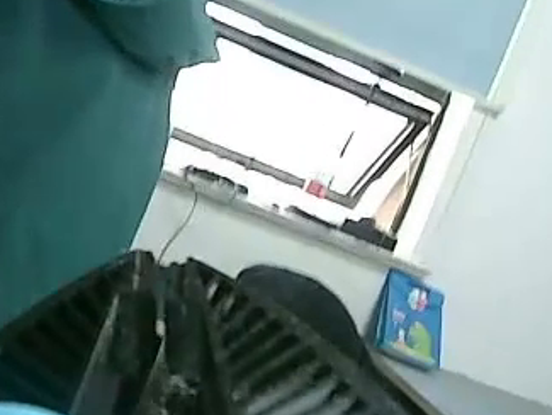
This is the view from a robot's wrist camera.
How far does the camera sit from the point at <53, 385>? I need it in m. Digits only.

0.10

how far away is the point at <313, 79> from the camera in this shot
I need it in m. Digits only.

2.08

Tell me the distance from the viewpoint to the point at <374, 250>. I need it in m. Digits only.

2.18

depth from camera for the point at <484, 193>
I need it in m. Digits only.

2.30

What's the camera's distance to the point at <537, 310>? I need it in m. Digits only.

2.41

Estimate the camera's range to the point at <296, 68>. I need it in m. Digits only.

2.06

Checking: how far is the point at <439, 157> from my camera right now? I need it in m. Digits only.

2.22

